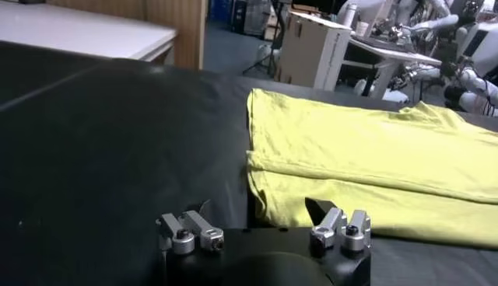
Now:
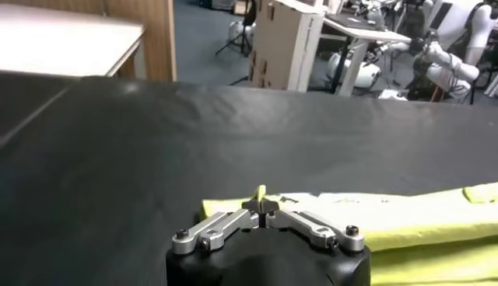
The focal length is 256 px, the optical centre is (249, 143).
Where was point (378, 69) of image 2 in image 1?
[406, 97]
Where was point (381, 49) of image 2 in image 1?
[410, 74]
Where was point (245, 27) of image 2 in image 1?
[273, 50]
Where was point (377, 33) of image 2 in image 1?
[406, 54]
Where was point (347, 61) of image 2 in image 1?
[373, 87]
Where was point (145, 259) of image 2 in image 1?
[145, 199]
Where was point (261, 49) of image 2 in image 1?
[287, 66]
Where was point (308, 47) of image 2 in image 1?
[333, 61]
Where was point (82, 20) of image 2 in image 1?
[122, 22]
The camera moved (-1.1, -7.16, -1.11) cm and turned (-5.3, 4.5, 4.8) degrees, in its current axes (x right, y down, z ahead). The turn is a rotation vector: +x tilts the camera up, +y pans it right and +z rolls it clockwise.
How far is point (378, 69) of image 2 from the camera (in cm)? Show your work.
Same point in image 1: (406, 97)
Lens distortion: small
Without the rotation = (406, 97) rotated by (5.3, -4.5, -4.8) degrees = (378, 63)
Shift in y = 63 - 69 = -6 px, too small to triangulate
Depth by eye ≈ 284.2 cm
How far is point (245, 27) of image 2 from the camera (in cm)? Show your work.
Same point in image 1: (273, 50)
Lens distortion: small
Without the rotation = (273, 50) rotated by (5.3, -4.5, -4.8) degrees = (244, 22)
Shift in y = 22 - 27 = -5 px, too small to triangulate
Depth by eye ≈ 354.1 cm
